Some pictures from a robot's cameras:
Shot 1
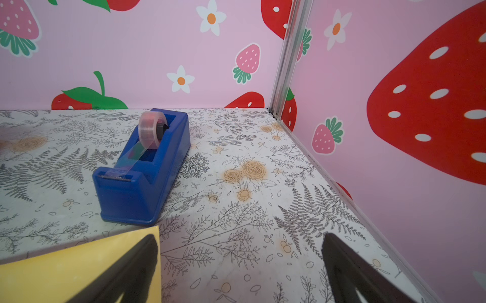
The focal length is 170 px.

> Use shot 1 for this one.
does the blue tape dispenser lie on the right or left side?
left
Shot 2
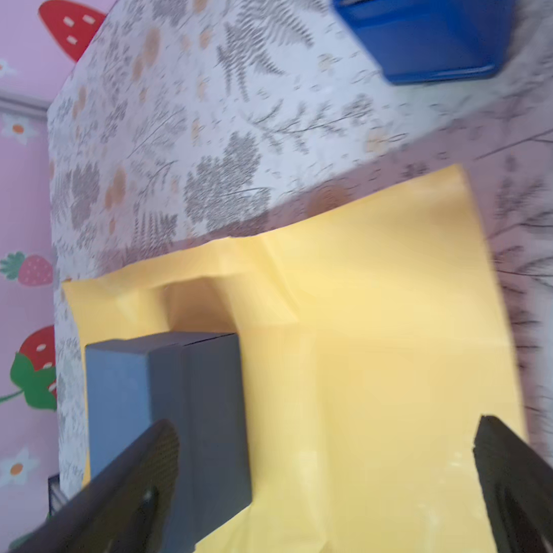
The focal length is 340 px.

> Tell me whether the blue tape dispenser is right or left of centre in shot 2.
right
